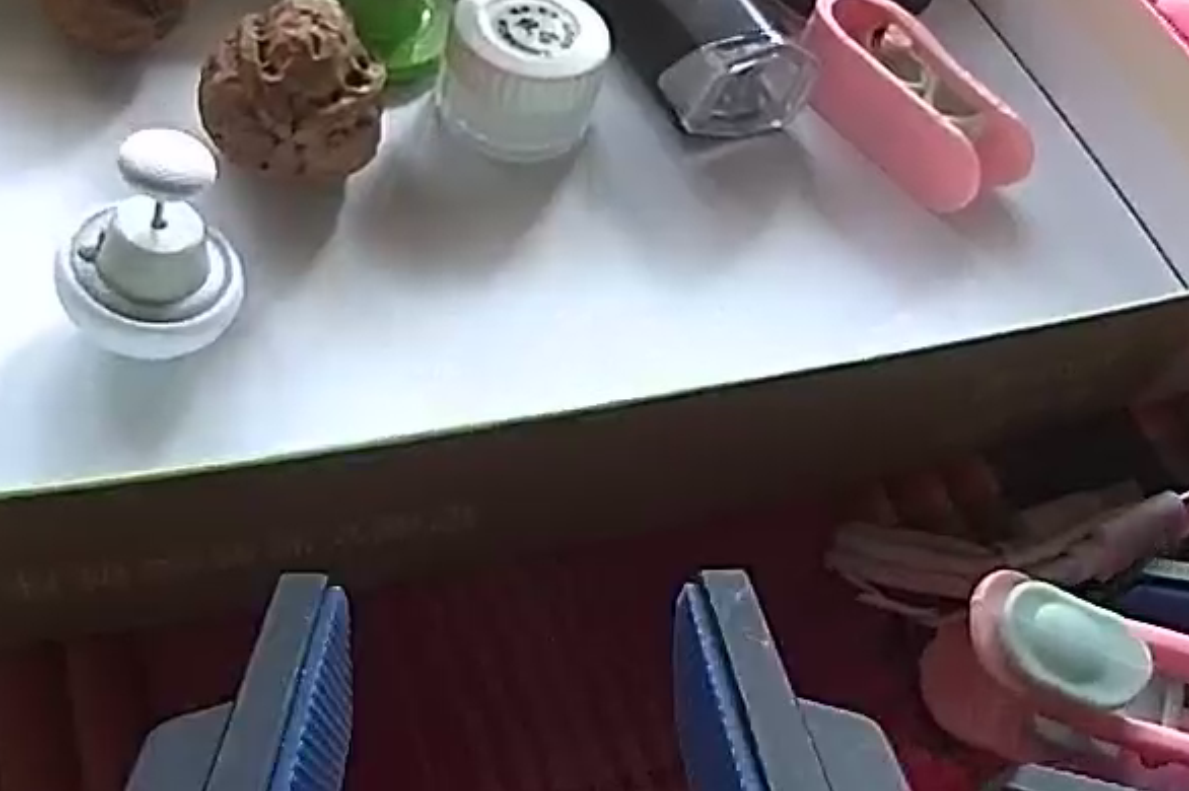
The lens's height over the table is 14.2 cm.
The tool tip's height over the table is 2.2 cm.
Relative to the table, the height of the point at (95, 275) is 1.6 cm.
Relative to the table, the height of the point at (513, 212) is 0.0 cm.
